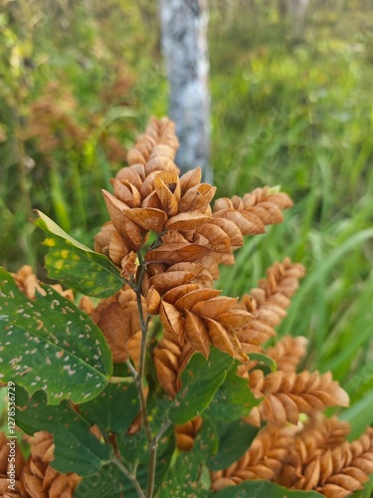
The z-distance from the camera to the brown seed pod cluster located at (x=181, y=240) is 38.2 cm.
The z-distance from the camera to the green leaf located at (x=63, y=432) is 42.6 cm.
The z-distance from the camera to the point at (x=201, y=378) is 40.8 cm.
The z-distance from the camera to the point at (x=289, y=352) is 51.4 cm.
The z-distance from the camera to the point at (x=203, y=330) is 36.2 cm.
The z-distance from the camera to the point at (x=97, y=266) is 38.2 cm.
